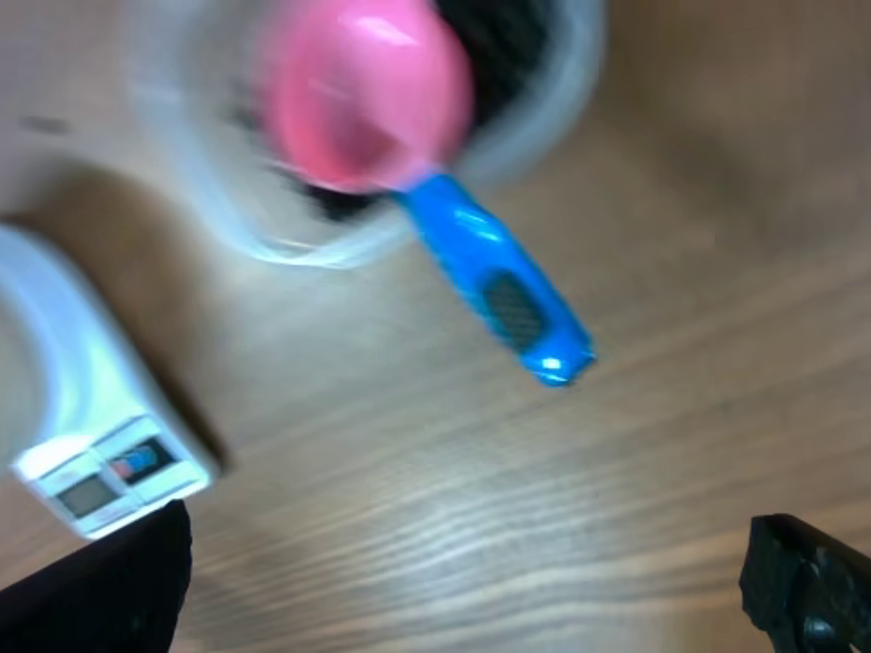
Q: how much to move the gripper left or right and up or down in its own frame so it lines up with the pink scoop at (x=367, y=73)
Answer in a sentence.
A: It's 40 millimeters left and 66 millimeters up in the gripper's frame.
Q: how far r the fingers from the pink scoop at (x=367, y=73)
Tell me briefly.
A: 176 millimeters away.
